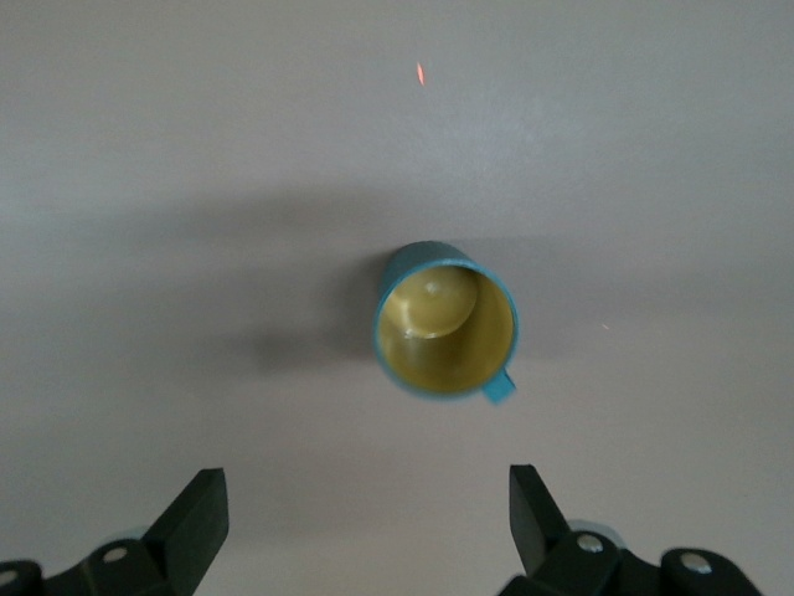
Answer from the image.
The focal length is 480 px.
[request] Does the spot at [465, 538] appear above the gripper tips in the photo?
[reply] no
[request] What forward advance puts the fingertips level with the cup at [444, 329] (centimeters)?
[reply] 20.3 cm
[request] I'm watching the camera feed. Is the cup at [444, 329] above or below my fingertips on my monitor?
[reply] above
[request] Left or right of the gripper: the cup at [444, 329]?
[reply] right
